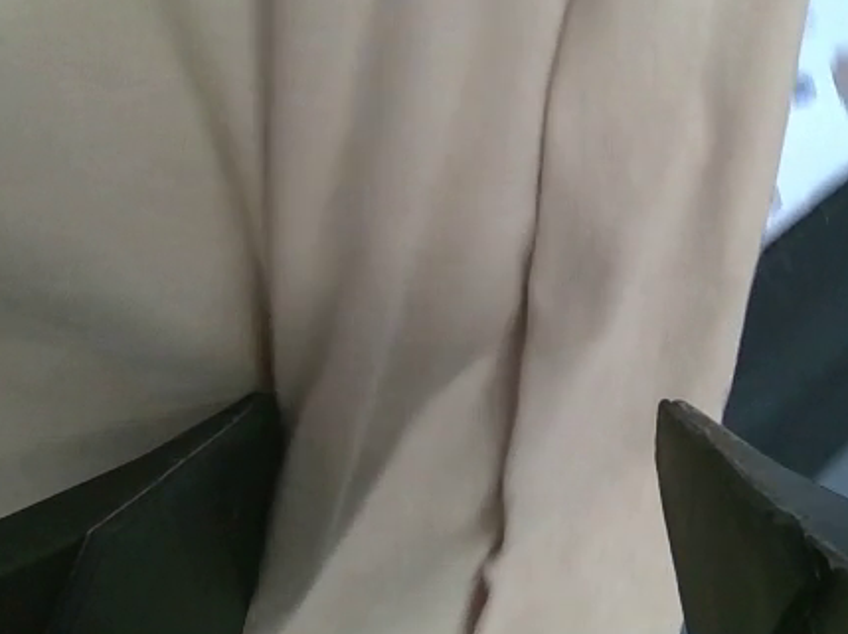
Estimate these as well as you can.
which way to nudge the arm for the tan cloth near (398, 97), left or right left
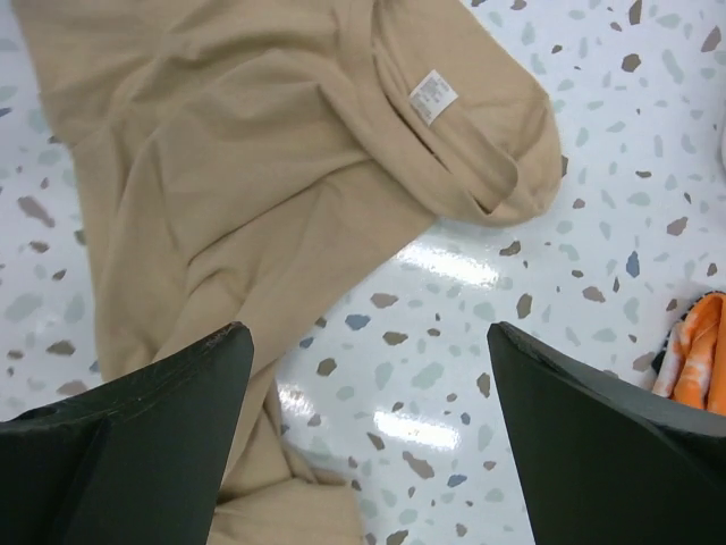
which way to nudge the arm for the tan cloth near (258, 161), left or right left
